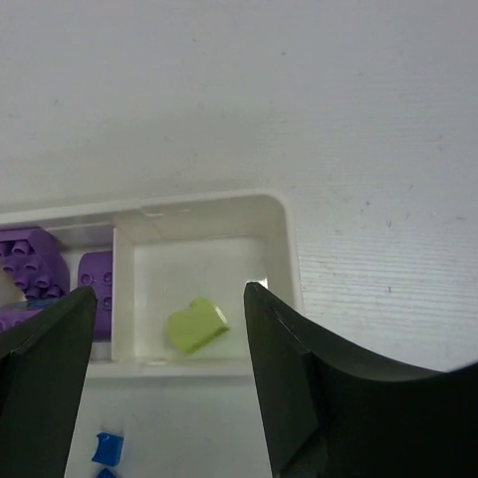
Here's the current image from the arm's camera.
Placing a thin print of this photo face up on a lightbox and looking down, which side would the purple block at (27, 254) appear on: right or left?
left
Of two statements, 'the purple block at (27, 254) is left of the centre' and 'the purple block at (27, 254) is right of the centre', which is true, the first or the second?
the first
